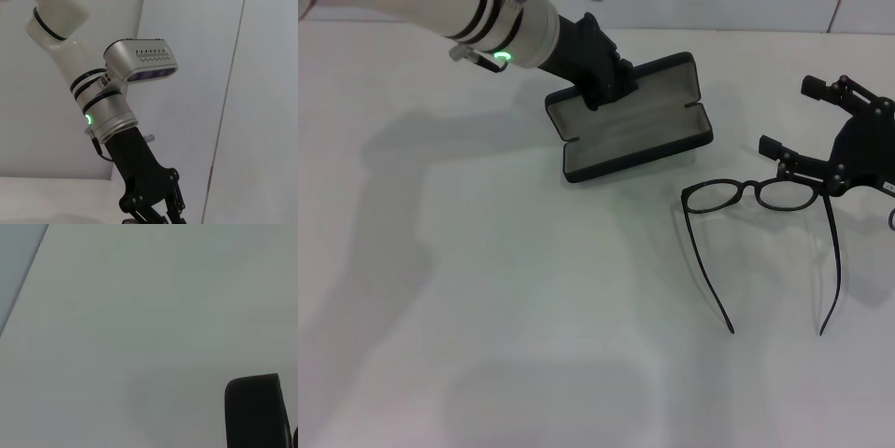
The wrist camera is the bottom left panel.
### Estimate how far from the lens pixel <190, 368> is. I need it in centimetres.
34.9 centimetres

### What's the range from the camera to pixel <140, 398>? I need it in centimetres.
34.7 centimetres

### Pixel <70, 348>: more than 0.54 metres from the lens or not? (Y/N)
N

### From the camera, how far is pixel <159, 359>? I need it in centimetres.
35.7 centimetres

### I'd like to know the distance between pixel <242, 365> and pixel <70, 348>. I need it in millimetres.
97 millimetres

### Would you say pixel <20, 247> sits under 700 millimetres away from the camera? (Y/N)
Y

